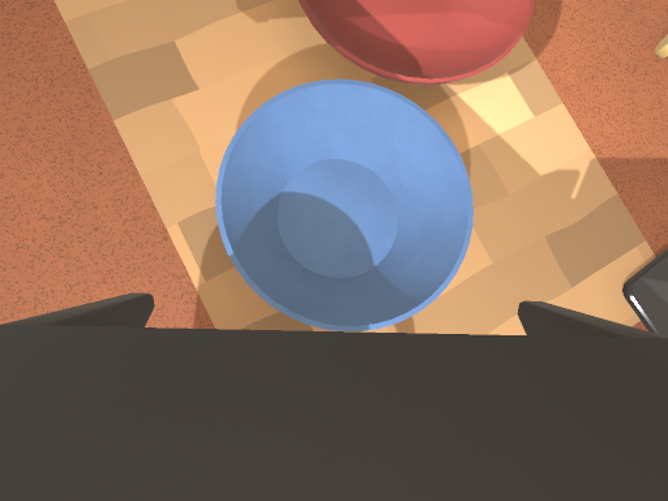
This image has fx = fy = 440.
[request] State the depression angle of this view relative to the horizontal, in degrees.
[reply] 77 degrees
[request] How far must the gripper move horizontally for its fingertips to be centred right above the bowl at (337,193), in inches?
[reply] 3.0 inches
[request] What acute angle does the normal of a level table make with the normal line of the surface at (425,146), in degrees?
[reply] 55 degrees
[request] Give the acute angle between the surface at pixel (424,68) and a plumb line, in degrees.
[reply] 57 degrees
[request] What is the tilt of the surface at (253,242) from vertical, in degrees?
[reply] 38 degrees
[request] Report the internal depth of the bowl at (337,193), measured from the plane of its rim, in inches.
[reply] 1.7 inches
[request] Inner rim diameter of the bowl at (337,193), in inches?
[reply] 6.1 inches
